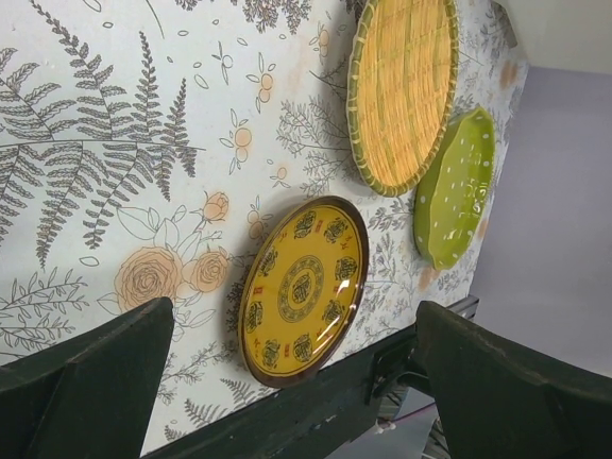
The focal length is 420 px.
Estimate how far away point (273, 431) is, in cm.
36.1
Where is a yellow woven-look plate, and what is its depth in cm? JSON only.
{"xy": [406, 47], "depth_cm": 33.7}
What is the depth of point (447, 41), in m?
0.37
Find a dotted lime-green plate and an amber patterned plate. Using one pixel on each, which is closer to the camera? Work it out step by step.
Dotted lime-green plate: pixel (453, 188), depth ≈ 50.7 cm
Amber patterned plate: pixel (304, 286), depth ≈ 32.9 cm
Comparison: 32.9 < 50.7
Closer: amber patterned plate
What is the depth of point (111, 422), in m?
0.10
